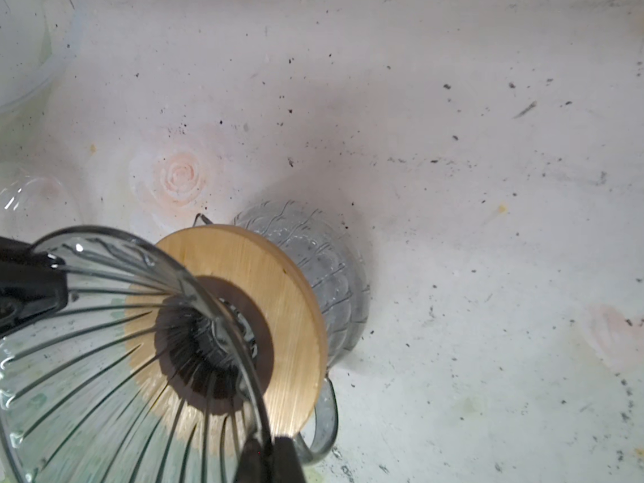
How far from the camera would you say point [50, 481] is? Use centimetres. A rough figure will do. 13
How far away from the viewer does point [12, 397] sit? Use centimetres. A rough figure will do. 12
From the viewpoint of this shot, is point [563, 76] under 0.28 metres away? Yes
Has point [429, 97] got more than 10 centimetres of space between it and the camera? Yes
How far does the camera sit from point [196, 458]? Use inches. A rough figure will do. 6
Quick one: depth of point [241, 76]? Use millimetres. 255
